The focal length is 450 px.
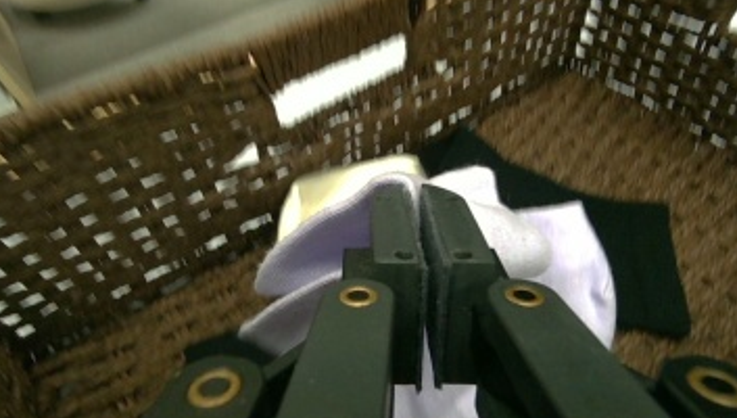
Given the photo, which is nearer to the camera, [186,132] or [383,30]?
[186,132]

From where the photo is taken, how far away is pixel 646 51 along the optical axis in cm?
27.7

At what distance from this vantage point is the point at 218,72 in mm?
177

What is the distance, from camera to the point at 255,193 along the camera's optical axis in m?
0.224

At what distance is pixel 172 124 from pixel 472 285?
14.7cm

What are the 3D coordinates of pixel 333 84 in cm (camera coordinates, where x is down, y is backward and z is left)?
(-6.0, -21.7, 1.7)

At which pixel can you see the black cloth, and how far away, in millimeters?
(648, 262), 223 millimeters

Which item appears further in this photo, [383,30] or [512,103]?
[512,103]

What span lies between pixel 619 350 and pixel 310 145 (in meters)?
0.173

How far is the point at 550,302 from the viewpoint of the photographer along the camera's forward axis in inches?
2.80

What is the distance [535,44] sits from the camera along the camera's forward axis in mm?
287

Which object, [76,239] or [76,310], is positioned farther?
[76,310]

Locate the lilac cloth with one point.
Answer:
(550, 251)

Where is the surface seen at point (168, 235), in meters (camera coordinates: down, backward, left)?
(0.012, -0.211, 0.094)

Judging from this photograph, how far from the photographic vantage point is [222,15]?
5.128 feet

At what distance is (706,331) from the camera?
209 millimetres

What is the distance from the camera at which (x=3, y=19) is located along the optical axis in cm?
152.3

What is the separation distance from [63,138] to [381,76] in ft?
0.465

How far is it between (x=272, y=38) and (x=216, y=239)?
107mm
